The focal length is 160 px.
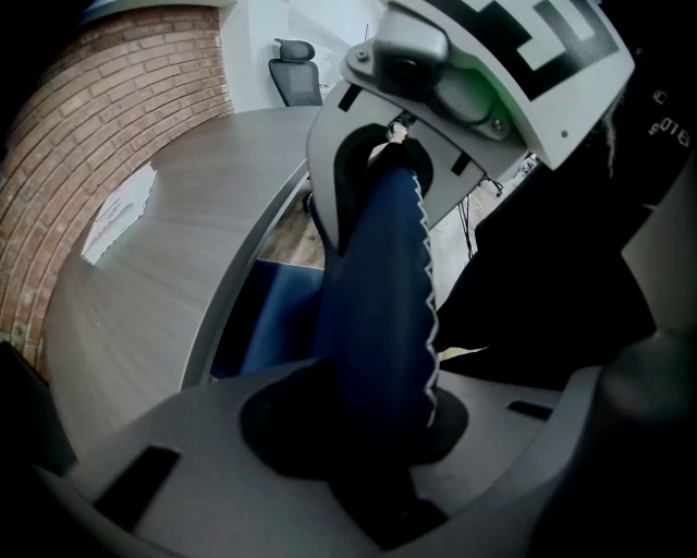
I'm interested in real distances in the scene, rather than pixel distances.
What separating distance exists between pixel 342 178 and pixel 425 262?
0.067m

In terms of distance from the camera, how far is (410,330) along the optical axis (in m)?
0.066

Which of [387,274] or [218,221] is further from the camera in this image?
[218,221]

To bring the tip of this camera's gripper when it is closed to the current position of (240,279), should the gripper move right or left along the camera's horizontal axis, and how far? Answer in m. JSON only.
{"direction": "left", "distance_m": 0.124}

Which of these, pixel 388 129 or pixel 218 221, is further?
pixel 218 221

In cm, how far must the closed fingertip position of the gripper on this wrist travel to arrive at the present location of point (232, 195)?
24.1

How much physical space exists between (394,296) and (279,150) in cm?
33.7

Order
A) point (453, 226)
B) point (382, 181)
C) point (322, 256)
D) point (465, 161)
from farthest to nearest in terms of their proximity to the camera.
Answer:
1. point (453, 226)
2. point (322, 256)
3. point (382, 181)
4. point (465, 161)

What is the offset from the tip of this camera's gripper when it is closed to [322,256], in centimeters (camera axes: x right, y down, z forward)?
(-17.3, -18.6, 90.6)

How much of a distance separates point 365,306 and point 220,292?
130mm

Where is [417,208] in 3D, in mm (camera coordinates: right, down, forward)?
(42, -42, 92)

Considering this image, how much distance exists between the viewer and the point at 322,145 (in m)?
0.075

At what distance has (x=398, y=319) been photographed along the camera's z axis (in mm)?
70

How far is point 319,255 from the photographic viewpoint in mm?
1021

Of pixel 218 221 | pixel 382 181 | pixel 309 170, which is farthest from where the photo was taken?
pixel 218 221

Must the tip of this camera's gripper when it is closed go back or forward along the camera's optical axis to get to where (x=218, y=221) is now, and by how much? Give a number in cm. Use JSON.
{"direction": "forward", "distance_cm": 4.5}

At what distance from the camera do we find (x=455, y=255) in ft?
3.743

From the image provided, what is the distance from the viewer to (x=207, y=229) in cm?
14.9

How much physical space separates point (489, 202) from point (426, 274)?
2.485 meters

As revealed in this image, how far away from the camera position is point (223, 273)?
12.8 cm

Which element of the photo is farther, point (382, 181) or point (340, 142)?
point (382, 181)

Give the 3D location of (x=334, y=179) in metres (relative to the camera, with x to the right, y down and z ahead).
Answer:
(-0.008, -0.058, 0.087)

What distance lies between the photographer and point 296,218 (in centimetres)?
115.0

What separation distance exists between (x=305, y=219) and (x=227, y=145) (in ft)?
2.907

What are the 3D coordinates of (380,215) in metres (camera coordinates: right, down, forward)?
(0.021, -0.042, 0.104)

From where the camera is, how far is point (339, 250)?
124 millimetres

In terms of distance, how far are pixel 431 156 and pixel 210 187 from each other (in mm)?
290
